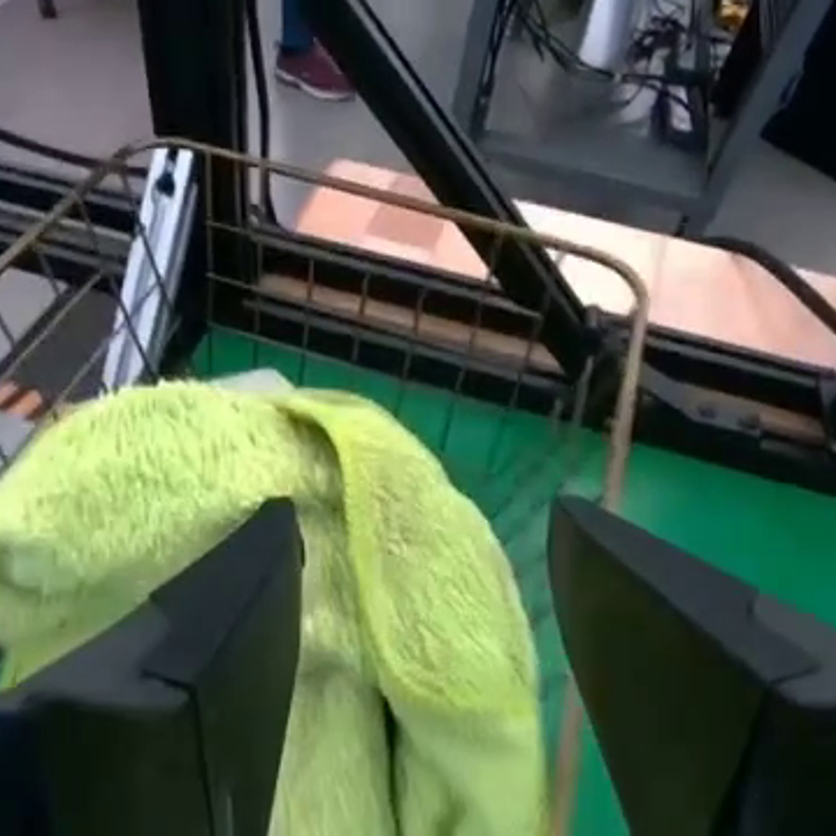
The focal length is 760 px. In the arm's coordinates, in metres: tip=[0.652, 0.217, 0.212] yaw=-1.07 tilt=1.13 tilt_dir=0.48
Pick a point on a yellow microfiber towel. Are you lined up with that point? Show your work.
Yellow microfiber towel: at (131, 486)
Spot straight below the gripper: (390, 717)
Offset right in the image ≈ -0.057 m
Offset up in the image ≈ 0.043 m
Image right, in the arm's axes = (cos(yaw), sin(yaw)) = (cos(-1.07), sin(-1.07)) = (0.480, -0.877)
Image up, in the arm's axes = (-sin(yaw), cos(yaw)) = (0.877, 0.480)
Move = offset right × image right + offset up × image up = -0.057 × (0.480, -0.877) + 0.043 × (0.877, 0.480) = (0.010, 0.071) m
Target = tip + move = (0.652, 0.217) + (0.010, 0.071) = (0.662, 0.288) m
Distance to move = √(0.010² + 0.071²) = 0.072 m
Lined up (within 0.02 m)? 0.072 ≥ 0.02, so no
